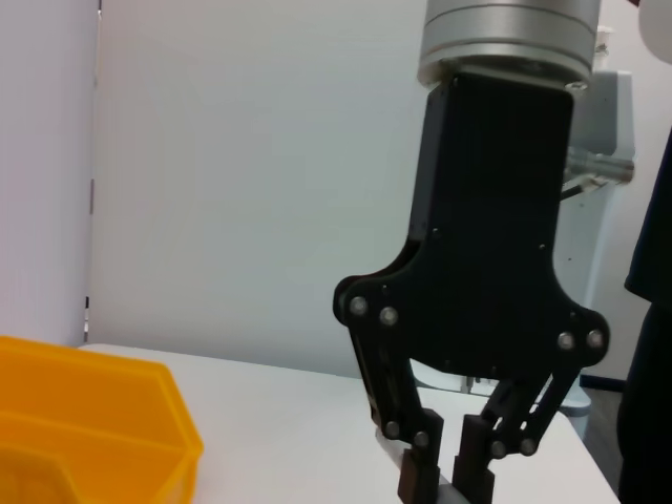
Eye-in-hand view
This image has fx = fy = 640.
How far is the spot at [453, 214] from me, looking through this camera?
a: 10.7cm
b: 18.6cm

b

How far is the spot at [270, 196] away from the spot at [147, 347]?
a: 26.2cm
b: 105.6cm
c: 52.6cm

a

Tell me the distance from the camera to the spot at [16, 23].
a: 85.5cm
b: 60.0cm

b

